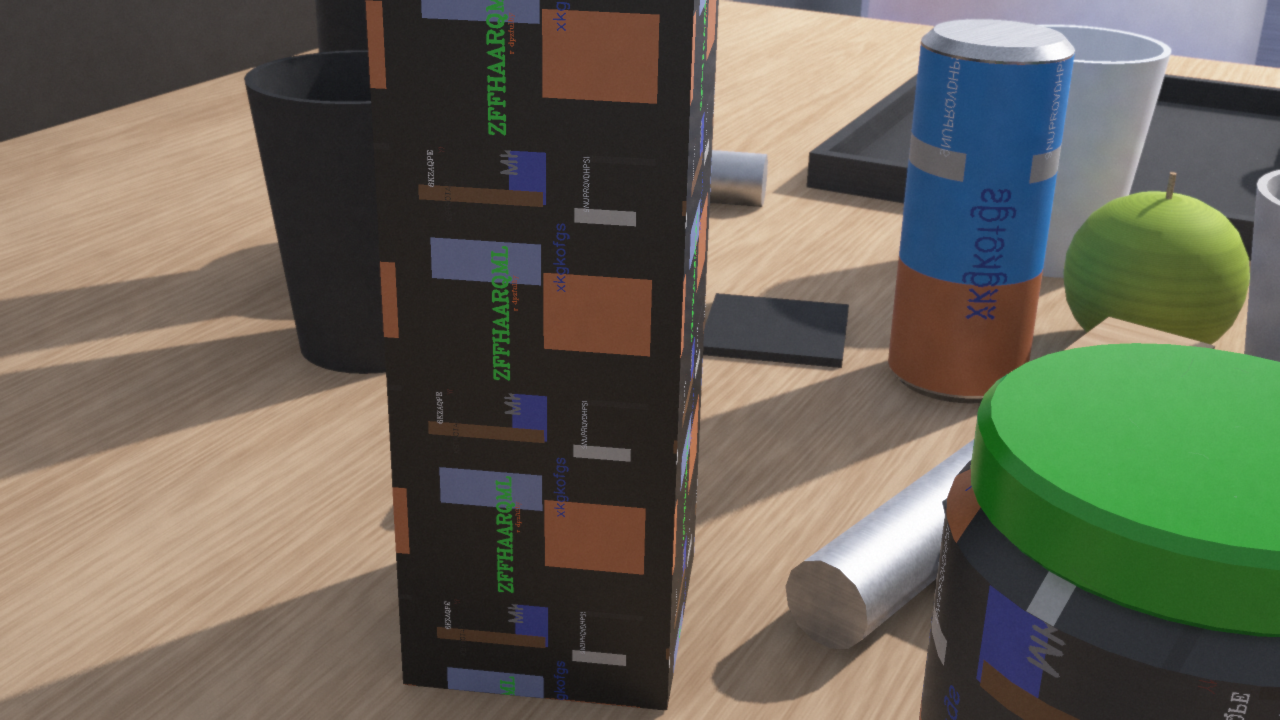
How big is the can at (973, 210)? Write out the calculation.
Actual span ~ 13.9 cm
Edges: (947, 400), (1001, 20)
Span in the image = sqrt((1001 - 947)**2 + (400 - 20)**2) = 384 px
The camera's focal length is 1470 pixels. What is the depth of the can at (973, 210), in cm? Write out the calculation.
Depth = focal length * actual span / span in the image = 1470 * 13.9 / 384 = 53.2 cm
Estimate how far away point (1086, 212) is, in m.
0.66
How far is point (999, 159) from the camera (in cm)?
50.8
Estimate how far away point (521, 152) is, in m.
0.32
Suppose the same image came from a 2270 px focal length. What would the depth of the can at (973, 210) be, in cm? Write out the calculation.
Depth = focal length * actual span / span in the image = 2270 * 13.9 / 384 = 82.2 cm
